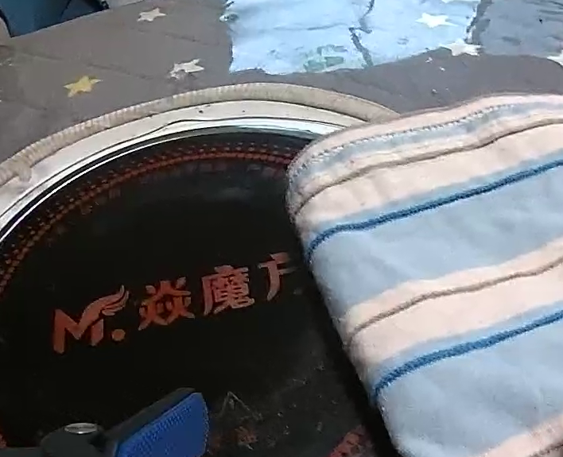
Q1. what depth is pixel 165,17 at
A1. 43.6 centimetres.

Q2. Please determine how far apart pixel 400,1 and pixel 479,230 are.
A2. 26.6 centimetres.

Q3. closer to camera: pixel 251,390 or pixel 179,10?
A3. Pixel 251,390.

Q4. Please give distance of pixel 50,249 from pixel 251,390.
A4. 12.9 centimetres.

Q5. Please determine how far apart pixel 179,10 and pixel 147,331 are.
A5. 30.1 centimetres.

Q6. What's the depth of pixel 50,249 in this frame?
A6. 26.8 centimetres.

